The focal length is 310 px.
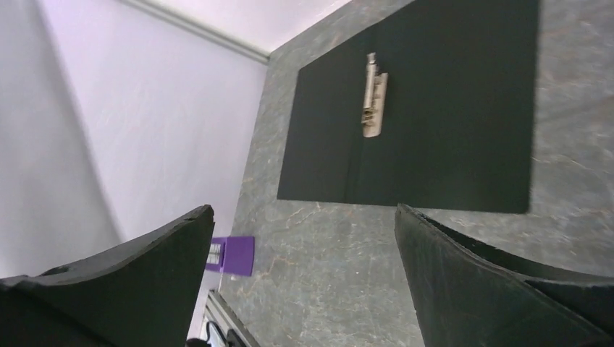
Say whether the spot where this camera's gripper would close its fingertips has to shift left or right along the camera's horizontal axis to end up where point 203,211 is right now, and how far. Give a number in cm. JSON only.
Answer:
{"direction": "left", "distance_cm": 4.3}

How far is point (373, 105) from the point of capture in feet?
1.584

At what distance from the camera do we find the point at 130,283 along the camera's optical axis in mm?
80

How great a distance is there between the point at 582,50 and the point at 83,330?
38.2 centimetres

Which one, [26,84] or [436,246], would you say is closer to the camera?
[436,246]

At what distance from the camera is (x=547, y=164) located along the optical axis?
275 millimetres

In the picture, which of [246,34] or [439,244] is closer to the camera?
[439,244]

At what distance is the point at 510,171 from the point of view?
29.9 cm

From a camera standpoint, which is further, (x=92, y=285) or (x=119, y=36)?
(x=119, y=36)

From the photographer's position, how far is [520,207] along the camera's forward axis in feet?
0.934

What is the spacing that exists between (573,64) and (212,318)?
0.908m

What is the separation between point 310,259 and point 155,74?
641 mm

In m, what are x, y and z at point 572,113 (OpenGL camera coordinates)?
(0.230, 0.053, -0.267)

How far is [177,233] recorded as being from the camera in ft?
0.356

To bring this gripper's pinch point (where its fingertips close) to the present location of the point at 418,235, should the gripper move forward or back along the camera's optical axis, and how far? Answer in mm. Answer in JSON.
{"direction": "back", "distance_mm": 30}

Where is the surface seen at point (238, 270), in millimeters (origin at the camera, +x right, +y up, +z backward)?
(-150, -214, -701)

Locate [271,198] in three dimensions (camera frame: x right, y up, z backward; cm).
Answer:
(-7.8, -5.4, -71.1)

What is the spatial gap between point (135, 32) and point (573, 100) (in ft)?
2.936

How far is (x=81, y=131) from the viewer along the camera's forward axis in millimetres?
738

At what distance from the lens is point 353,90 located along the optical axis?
537mm

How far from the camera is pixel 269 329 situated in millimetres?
601

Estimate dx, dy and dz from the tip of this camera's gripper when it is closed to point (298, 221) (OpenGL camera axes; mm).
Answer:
(-12, -72, -447)

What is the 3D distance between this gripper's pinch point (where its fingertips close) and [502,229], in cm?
24.0

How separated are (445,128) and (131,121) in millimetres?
747

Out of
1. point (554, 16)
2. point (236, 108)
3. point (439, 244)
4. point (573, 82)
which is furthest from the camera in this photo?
point (236, 108)

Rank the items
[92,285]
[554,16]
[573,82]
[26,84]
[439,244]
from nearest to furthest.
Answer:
[92,285]
[439,244]
[573,82]
[554,16]
[26,84]

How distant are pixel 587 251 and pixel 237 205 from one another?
76.3cm
